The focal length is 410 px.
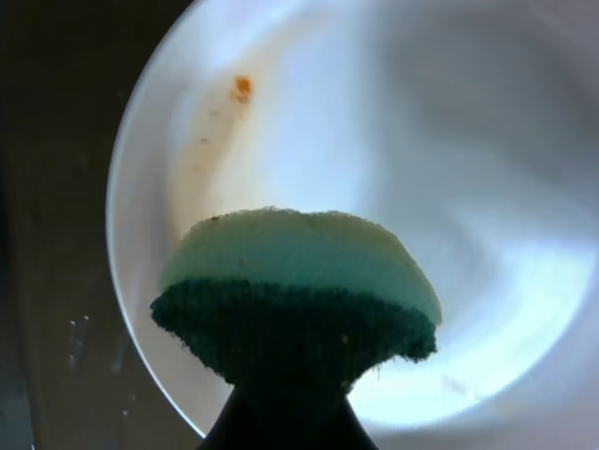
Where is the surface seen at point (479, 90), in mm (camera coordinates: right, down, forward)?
(61, -46, 138)

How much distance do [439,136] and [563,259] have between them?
0.061 meters

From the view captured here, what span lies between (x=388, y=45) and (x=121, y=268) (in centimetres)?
12.0

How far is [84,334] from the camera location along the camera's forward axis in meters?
0.153

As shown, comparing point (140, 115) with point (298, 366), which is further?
point (140, 115)

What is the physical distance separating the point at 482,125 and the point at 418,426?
4.23 inches

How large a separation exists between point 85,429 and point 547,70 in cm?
21.5

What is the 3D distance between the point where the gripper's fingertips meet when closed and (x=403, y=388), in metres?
0.067

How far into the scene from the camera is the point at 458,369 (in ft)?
0.474

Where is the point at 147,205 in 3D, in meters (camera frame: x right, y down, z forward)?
(-0.053, -0.007, 0.141)

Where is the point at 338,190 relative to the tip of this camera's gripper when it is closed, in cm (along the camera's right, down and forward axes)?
(1.7, -4.6, 4.7)

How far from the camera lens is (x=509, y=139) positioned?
13.9 centimetres

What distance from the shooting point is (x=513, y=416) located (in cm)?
14.3

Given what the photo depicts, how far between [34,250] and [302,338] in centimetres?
13.1

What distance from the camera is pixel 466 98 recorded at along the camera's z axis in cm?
13.8

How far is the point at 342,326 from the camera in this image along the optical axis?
0.069 meters

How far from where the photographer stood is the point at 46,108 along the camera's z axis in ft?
0.481

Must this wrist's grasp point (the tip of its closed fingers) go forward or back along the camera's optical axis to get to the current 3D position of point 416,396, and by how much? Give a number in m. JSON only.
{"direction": "forward", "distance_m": 0.049}

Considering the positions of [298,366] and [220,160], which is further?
[220,160]

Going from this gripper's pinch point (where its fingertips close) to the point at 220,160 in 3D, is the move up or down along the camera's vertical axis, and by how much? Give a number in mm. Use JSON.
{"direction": "up", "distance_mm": 56}

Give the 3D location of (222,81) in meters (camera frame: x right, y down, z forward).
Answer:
(-0.026, -0.048, 0.137)

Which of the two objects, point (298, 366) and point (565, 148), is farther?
point (565, 148)

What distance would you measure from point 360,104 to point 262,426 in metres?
0.109

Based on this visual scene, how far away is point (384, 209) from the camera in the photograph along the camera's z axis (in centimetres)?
14.2

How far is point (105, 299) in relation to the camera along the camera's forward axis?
0.498 ft
